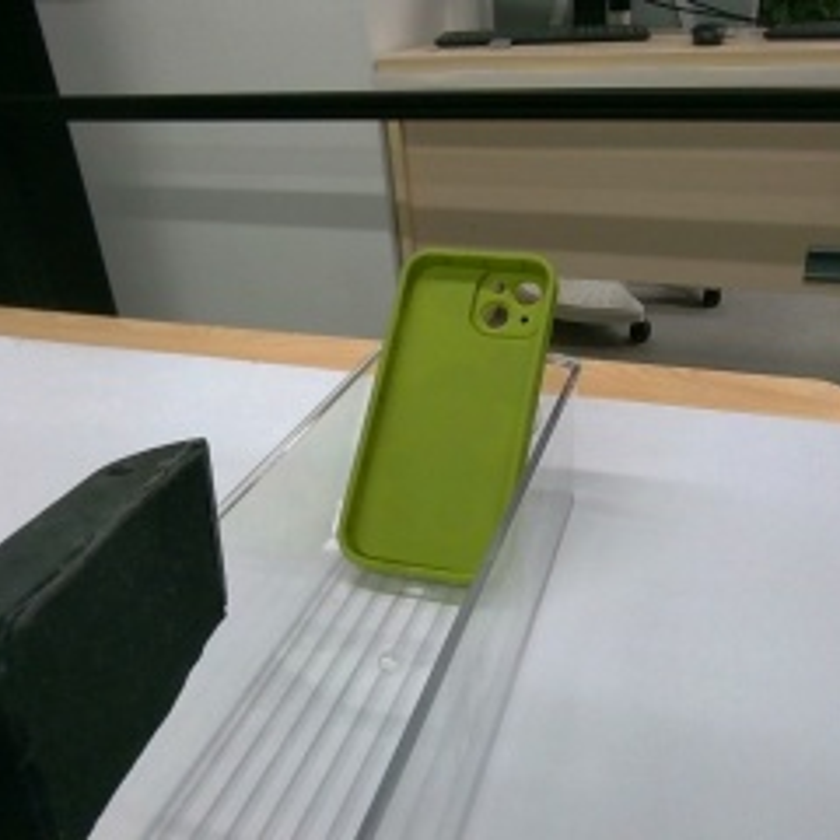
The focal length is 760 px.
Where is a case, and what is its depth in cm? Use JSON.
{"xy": [453, 418], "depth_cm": 34.1}
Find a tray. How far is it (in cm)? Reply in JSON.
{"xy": [365, 701], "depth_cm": 27.1}
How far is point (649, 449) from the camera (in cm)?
41.3
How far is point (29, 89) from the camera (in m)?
1.39
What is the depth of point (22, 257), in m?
1.51
